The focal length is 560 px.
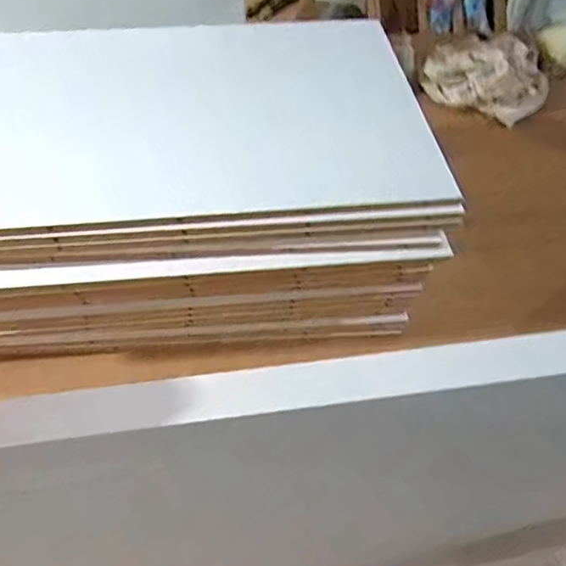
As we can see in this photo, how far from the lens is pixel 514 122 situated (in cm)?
109.2

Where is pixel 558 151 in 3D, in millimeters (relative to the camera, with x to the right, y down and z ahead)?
(574, -274, 1191)

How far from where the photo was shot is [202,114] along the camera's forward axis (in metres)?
0.81

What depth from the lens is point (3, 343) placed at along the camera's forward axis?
2.273ft

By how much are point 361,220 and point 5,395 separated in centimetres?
50.8

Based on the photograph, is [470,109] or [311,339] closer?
[311,339]

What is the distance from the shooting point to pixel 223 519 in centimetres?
49.6

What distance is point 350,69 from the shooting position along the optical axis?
67.3 cm

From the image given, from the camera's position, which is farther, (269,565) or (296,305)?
(296,305)

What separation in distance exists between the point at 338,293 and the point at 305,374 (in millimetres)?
453

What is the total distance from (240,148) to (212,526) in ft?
1.70

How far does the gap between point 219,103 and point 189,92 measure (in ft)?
0.17

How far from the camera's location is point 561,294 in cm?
99.8

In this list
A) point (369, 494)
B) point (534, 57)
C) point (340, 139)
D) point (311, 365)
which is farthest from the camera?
point (534, 57)

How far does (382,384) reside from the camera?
0.27 metres

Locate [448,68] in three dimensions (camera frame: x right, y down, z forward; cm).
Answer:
(31.3, -40.7, 107.8)

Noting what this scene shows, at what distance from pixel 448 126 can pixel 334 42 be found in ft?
1.87

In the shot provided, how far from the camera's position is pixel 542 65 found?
3.810 feet

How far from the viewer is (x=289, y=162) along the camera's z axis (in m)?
0.78

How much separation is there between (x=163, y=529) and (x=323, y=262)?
12.34 inches

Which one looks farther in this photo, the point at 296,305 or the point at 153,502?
the point at 296,305

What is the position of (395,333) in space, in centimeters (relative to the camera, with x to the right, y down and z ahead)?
(15.7, 7.0, 78.5)

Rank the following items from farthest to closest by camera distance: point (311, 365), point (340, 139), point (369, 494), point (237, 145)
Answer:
point (237, 145), point (340, 139), point (369, 494), point (311, 365)
